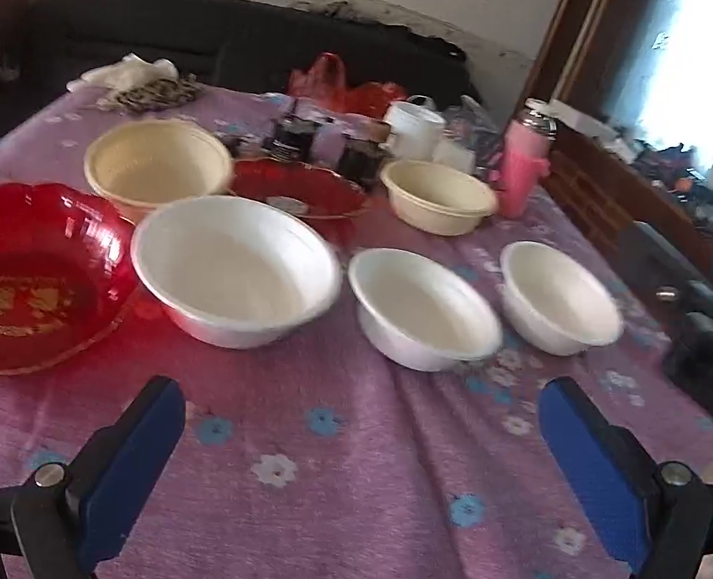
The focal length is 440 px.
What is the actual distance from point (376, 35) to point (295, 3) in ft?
1.210

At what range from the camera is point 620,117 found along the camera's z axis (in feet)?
4.500

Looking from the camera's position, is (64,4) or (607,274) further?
(64,4)

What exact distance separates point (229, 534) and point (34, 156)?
0.438 metres

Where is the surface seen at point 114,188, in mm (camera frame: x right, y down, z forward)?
(-240, -95, 381)

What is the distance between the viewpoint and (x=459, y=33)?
1.675 metres

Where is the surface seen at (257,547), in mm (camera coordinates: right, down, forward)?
(-52, 137, 201)

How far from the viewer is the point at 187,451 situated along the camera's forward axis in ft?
0.757

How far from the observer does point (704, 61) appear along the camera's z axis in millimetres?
970

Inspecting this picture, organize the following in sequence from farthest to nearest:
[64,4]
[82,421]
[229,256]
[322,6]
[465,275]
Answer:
1. [322,6]
2. [64,4]
3. [465,275]
4. [229,256]
5. [82,421]

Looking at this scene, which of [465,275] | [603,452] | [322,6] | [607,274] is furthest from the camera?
[322,6]

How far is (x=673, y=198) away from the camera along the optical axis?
3.255 feet

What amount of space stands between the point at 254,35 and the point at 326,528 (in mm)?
1559

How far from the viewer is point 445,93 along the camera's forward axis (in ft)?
5.182

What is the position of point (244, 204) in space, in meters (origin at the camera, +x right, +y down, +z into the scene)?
(-0.094, -0.070, 0.358)

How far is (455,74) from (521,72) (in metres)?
0.527

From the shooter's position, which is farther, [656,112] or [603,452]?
[656,112]

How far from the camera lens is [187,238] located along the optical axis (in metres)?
0.328

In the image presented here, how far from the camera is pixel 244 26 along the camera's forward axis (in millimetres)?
1330

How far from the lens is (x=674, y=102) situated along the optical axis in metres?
1.118

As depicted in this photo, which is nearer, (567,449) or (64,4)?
(567,449)

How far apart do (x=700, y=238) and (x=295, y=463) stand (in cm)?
109.5

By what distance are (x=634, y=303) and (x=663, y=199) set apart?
2.205ft
